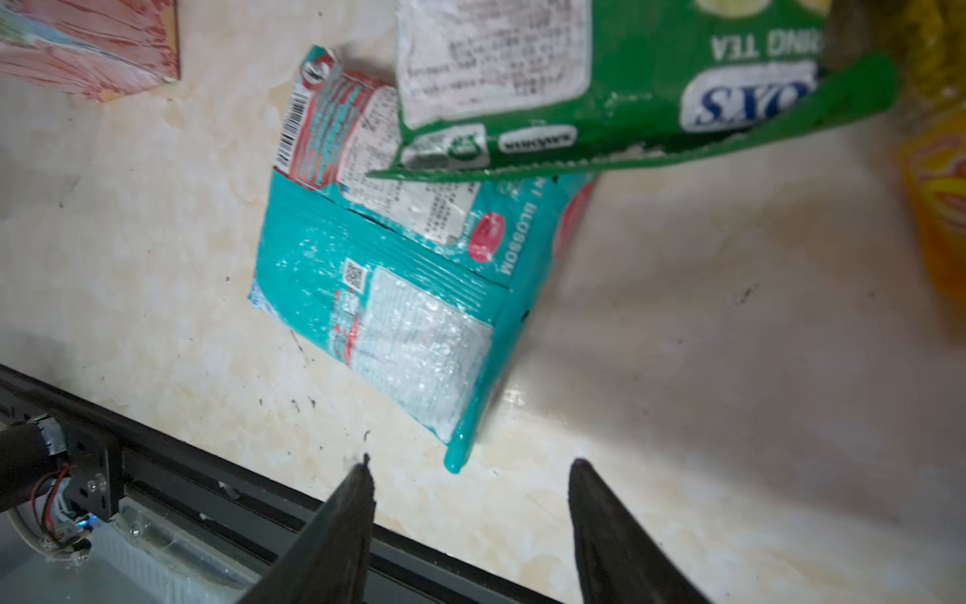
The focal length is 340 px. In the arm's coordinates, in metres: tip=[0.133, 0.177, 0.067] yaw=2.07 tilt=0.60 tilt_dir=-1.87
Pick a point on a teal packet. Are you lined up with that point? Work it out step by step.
Teal packet: pixel (404, 273)
Where the gripper would land, going straight down: (523, 402)
Error right in the image ≈ -0.042 m
Error up in the image ≈ 0.053 m
Image right, in the arm's axes = (cos(yaw), sin(yaw)) = (cos(2.07), sin(2.07)) = (-0.479, 0.878)
Image up, in the arm's axes = (-sin(yaw), cos(yaw)) = (-0.878, -0.479)
Move = error right · image right + error up · image up = -0.042 · (-0.479, 0.878) + 0.053 · (-0.878, -0.479) = (-0.026, -0.062) m
Goal = tip + move = (0.133, 0.177) + (-0.026, -0.062) = (0.107, 0.115) m
Length of the move = √((-0.026)² + (-0.062)²) = 0.067 m
Lined up (within 0.02 m)? 0.067 ≥ 0.02, so no
